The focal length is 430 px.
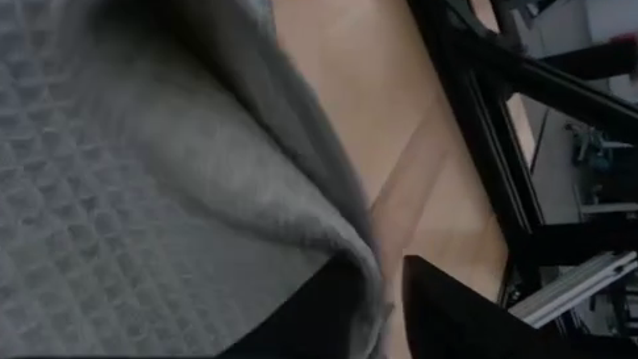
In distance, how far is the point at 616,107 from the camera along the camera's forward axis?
0.977ft

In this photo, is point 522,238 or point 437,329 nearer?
point 437,329

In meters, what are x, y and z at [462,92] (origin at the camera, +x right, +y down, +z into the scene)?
(0.118, -0.071, 0.349)

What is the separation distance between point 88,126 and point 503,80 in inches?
11.42

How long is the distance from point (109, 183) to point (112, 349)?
5.1 centimetres

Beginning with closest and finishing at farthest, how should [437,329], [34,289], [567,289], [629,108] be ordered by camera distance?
[437,329]
[34,289]
[629,108]
[567,289]

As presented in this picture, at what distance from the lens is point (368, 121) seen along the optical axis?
26.4 centimetres

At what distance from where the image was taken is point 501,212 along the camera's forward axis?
1.338 ft

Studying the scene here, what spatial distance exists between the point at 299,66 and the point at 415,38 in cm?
13.9

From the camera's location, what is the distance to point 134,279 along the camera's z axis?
0.137 m

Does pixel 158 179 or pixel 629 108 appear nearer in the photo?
pixel 158 179

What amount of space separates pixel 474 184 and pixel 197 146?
11.43 inches

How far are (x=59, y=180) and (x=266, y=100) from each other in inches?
3.24

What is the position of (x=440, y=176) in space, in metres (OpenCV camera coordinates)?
(0.094, -0.002, 0.328)

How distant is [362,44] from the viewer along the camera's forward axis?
0.269 meters

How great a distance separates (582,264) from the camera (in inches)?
14.80

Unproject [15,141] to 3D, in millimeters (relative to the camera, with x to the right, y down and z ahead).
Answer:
(-82, -10, 120)

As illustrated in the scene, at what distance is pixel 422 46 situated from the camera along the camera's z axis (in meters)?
0.331

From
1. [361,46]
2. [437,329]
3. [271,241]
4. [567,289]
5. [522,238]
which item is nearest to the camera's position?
[437,329]

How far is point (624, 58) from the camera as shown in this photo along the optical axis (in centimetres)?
36.1

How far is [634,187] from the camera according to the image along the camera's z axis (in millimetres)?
146

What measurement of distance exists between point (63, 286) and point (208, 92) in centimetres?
8.3

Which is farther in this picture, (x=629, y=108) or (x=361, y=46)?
(x=629, y=108)
